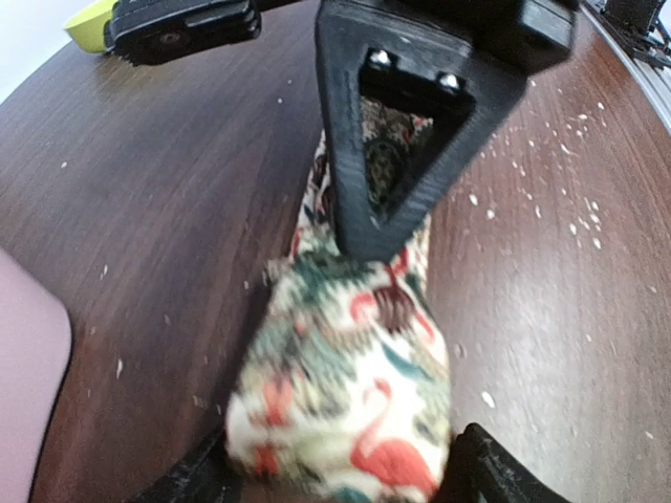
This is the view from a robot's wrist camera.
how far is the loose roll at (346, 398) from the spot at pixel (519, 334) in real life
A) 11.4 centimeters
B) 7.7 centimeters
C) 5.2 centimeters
B)
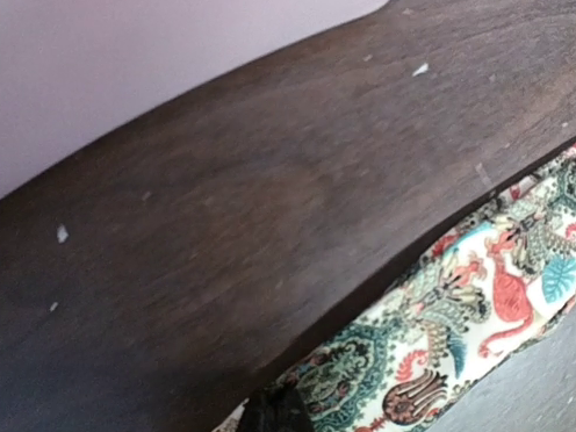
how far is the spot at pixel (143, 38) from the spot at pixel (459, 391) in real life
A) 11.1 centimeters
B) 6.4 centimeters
A)
